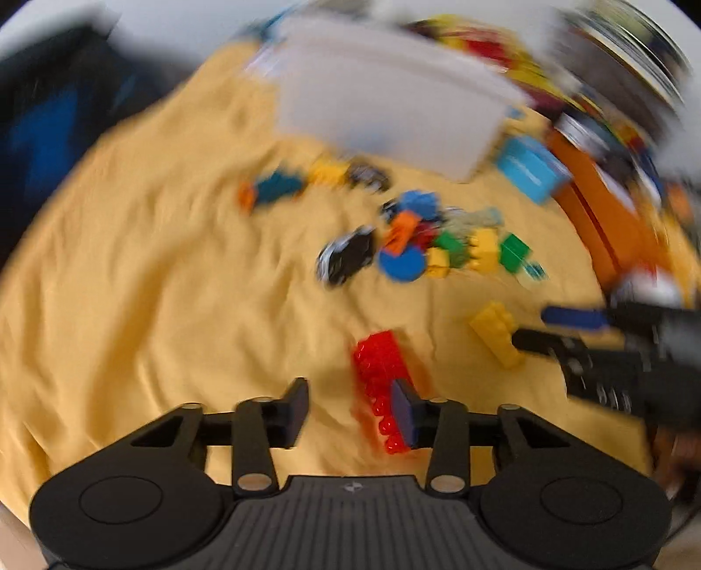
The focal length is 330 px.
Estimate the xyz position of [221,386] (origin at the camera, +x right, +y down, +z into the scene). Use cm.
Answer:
(-7.2, 4.5, 17.2)

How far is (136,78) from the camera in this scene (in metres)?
0.489

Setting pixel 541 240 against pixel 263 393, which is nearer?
pixel 263 393

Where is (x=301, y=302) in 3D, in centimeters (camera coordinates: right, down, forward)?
(-3.2, -0.4, 21.7)

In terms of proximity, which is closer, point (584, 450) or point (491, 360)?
point (584, 450)

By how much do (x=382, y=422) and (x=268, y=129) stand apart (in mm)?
318

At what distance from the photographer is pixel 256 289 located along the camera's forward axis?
21.2cm

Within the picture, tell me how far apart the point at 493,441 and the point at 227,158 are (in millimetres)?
308

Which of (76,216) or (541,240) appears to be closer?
(76,216)

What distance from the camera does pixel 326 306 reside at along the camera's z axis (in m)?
0.218

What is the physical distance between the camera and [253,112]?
13.18 inches

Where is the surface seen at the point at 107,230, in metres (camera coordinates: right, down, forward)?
(-0.196, -0.063, 0.206)

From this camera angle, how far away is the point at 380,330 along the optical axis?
0.733 feet

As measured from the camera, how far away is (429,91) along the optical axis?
0.863ft

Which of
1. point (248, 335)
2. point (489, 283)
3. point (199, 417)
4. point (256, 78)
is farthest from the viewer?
point (256, 78)

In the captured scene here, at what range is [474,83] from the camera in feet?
0.813

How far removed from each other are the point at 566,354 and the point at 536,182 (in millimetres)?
356

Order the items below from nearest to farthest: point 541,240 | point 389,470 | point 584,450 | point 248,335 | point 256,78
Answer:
point 584,450 < point 389,470 < point 248,335 < point 541,240 < point 256,78

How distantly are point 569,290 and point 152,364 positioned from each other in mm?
396

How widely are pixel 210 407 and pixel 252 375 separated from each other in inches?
1.24

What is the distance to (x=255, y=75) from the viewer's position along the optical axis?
1.247 ft

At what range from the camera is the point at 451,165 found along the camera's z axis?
34.4 cm

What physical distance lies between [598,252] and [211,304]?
1.560 feet
